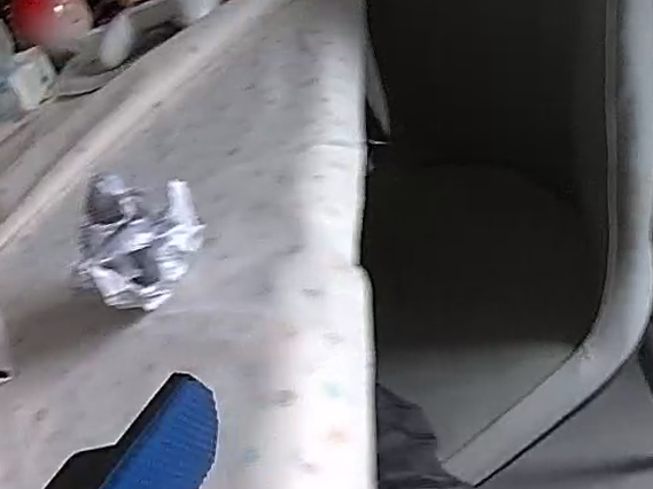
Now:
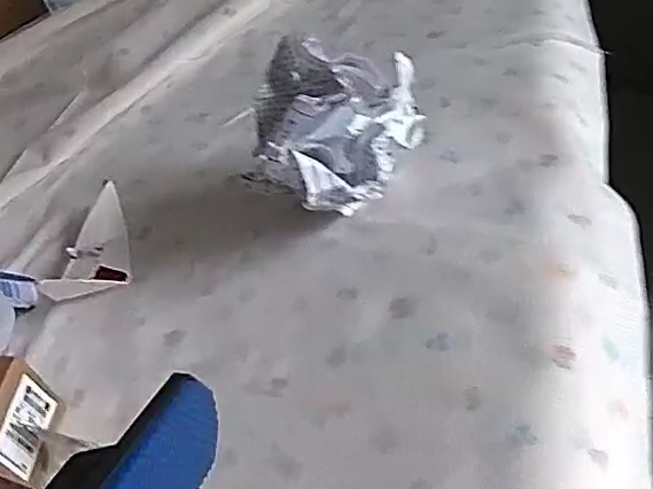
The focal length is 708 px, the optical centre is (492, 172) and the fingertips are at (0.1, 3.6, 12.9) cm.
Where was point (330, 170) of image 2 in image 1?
[123, 278]
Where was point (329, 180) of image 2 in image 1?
[122, 285]
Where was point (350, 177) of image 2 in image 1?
[141, 280]
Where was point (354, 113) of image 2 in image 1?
[137, 232]
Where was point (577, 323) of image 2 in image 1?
[301, 372]
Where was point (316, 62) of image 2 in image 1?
[109, 196]
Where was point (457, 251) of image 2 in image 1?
[219, 328]
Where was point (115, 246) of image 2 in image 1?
[0, 352]
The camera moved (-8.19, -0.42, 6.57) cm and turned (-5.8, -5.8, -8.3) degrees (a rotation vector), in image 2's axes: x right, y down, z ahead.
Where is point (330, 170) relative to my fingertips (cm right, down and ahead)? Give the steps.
In image 1: (123, 278)
Lens distortion: too large to triangulate
Depth by eye ≈ 22.9 cm
Right of the camera = (x − centre x) × depth / focal length = (330 − 492) × 22.9 / 708 = -5.2 cm
Down from the camera = (y − centre y) × depth / focal length = (170 − 172) × 22.9 / 708 = -0.1 cm
From the fingertips = (right, down, depth) − fingertips = (-5.2, -0.1, 22.9) − (0.1, 3.6, 12.9) = (-5.3, -3.7, 10.0) cm
Between the fingers? no
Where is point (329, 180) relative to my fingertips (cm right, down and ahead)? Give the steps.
In image 1: (122, 285)
Lens distortion: too large to triangulate
Depth by eye ≈ 22.7 cm
Right of the camera = (x − centre x) × depth / focal length = (329 − 492) × 22.7 / 708 = -5.2 cm
Down from the camera = (y − centre y) × depth / focal length = (180 − 172) × 22.7 / 708 = 0.3 cm
From the fingertips = (right, down, depth) − fingertips = (-5.2, 0.3, 22.7) − (0.1, 3.6, 12.9) = (-5.3, -3.3, 9.8) cm
Between the fingers? no
